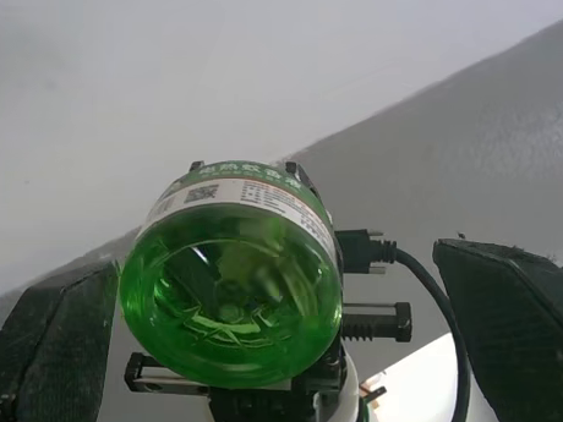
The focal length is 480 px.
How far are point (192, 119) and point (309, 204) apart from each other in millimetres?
329

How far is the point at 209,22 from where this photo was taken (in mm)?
336

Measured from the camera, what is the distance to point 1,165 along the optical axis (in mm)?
341

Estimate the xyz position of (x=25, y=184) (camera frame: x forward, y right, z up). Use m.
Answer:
(0.378, -0.208, 0.022)

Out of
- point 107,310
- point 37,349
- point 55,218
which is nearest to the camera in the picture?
point 37,349

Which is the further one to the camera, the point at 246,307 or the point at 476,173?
the point at 476,173

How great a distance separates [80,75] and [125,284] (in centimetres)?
24.1

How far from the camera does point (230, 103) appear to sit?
443 millimetres

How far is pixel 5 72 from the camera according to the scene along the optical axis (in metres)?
0.274

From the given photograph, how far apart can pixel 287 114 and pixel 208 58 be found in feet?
0.602

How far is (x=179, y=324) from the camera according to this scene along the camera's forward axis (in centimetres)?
11.9

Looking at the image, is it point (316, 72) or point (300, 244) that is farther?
point (316, 72)

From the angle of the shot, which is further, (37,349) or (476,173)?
(476,173)

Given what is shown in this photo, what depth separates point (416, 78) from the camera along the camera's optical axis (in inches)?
25.79

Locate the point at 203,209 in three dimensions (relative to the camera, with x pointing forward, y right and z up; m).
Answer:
(0.110, -0.018, 0.000)

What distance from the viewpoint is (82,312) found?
8.0 cm

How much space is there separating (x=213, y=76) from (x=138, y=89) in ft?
0.212

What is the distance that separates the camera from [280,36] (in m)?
0.393

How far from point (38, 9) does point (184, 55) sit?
11.5 cm

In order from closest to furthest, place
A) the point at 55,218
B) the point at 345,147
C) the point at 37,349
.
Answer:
the point at 37,349
the point at 55,218
the point at 345,147

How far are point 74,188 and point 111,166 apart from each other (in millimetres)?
41

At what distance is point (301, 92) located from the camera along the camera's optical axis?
0.505 m

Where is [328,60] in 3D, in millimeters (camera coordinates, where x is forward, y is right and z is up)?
(469, 44, 141)
